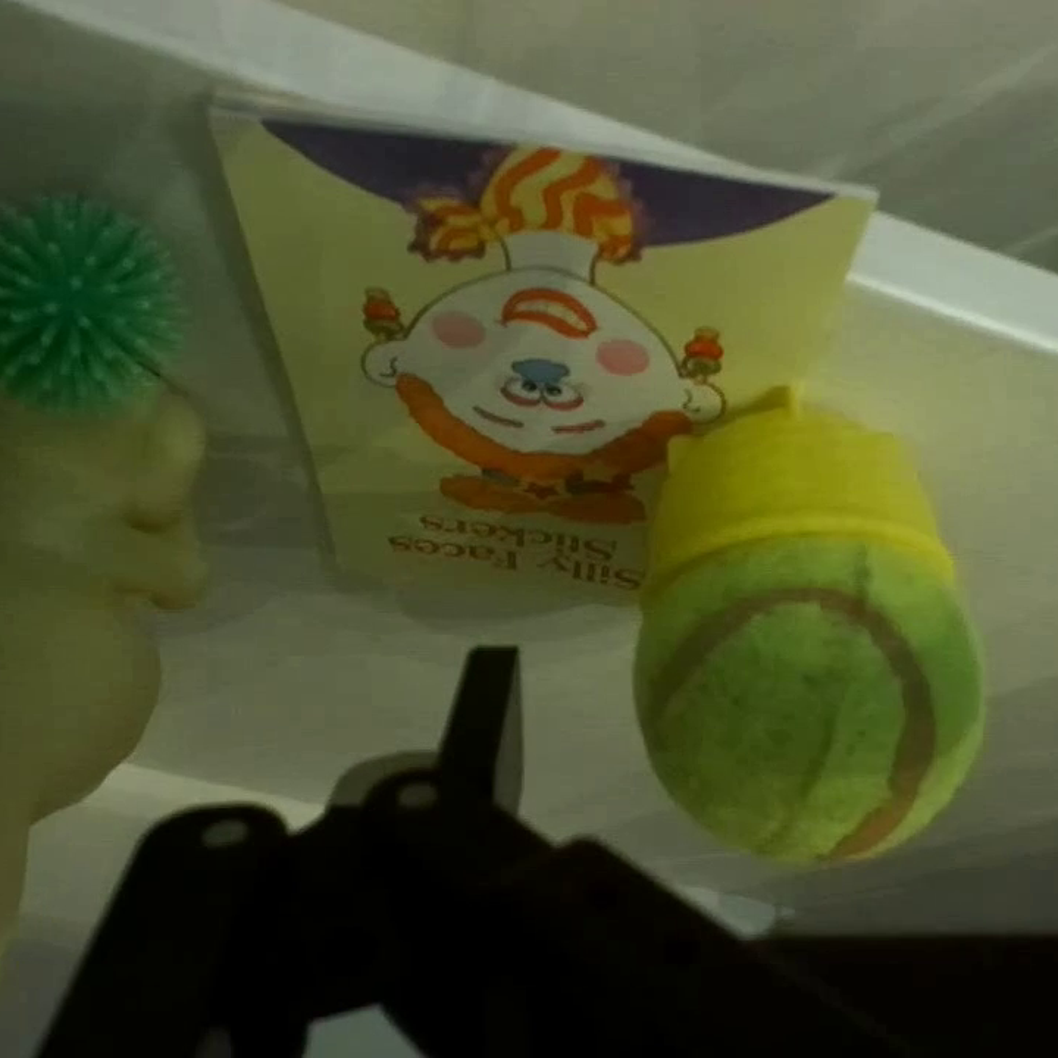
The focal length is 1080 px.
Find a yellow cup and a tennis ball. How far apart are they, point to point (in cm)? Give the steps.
Yellow cup: at (801, 478), depth ≈ 19.3 cm
Tennis ball: at (814, 691), depth ≈ 16.4 cm
Offset in the image plane ≈ 3.4 cm
Depth offset = 19.3 - 16.4 = 2.9 cm
Straight-line distance = √(offset in the image plane² + depth offset²) = √(3.4² + 2.9²) = 4.5 cm
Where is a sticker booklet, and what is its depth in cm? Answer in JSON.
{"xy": [548, 354], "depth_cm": 20.4}
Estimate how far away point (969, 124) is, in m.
0.472
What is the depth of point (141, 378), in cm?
19.2
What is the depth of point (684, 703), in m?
0.176
